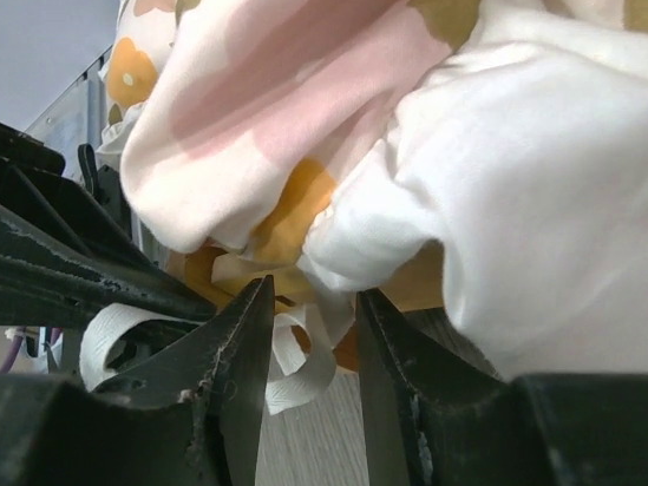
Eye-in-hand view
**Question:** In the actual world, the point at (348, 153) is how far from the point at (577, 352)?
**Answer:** approx. 48 mm

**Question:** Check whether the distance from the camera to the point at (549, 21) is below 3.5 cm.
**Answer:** no

